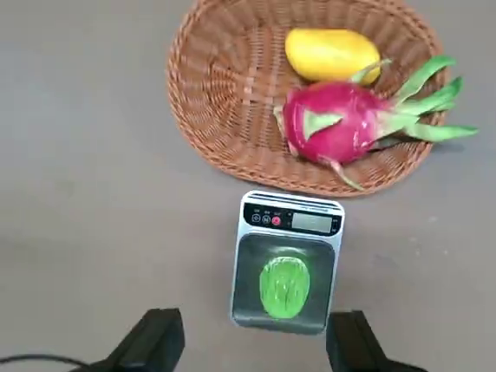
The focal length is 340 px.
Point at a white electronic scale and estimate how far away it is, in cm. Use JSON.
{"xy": [247, 286], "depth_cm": 48.4}
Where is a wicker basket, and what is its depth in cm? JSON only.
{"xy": [221, 104], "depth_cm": 47.1}
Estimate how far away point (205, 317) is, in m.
0.524
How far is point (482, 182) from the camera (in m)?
0.471
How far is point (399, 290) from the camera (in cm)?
50.0
